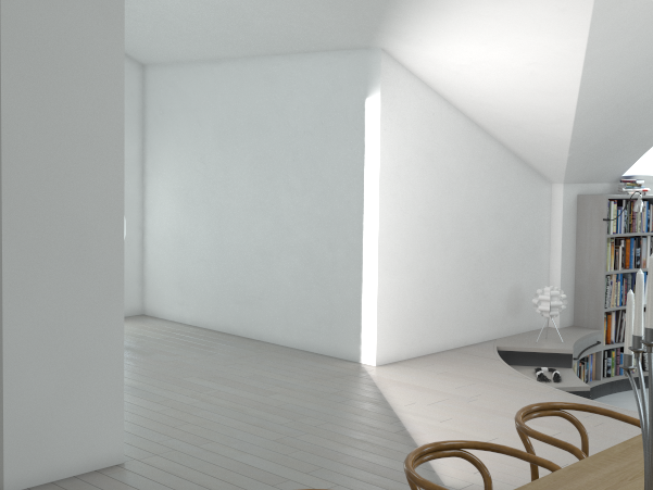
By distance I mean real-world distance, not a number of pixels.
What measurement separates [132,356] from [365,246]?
7.21 ft

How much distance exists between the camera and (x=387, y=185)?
312 inches

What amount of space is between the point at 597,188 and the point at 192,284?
429cm

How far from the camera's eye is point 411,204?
8149 millimetres

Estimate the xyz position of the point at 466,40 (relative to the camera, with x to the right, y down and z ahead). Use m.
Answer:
(1.05, -1.53, 7.11)

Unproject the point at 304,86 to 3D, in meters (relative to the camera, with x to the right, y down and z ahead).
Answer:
(-0.19, -1.39, 8.40)

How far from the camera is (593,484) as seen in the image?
114 inches

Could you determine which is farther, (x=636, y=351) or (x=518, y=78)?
(x=518, y=78)

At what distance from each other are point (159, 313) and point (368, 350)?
298cm

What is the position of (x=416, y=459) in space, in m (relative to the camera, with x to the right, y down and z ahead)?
(0.32, 0.76, 3.42)

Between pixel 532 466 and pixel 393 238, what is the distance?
14.2 feet

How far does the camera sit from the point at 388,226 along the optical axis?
797 centimetres

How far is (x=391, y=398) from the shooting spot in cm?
698

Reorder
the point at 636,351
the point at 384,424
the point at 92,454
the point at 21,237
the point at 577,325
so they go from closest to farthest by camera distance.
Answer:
the point at 636,351, the point at 21,237, the point at 92,454, the point at 384,424, the point at 577,325

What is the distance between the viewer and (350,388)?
286 inches

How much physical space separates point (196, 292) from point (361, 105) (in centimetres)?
287

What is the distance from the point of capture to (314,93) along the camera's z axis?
832 cm

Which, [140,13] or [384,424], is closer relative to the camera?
[384,424]

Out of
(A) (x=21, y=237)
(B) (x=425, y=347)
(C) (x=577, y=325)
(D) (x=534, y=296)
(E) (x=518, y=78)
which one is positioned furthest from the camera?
(C) (x=577, y=325)

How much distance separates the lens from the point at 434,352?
8.52 m

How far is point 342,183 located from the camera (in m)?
8.14

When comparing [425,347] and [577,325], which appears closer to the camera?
[425,347]

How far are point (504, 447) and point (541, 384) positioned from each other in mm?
4027
